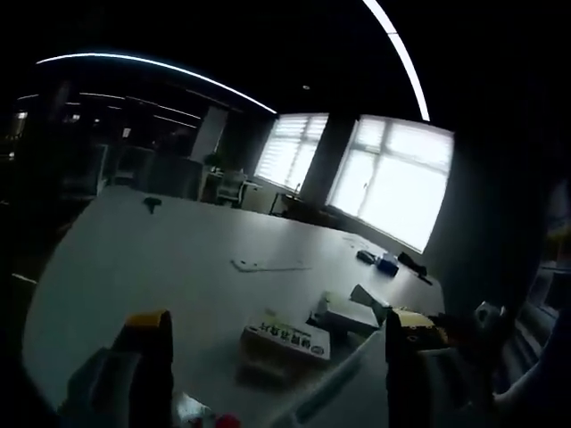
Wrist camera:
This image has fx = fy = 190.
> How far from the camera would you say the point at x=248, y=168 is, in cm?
508.6 cm
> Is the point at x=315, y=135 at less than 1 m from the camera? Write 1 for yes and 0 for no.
0
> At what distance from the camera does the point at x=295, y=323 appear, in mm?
248 mm
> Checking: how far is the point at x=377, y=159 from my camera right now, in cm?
245.0 cm
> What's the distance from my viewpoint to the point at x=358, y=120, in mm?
2724 mm
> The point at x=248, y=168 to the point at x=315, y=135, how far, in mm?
2317 mm
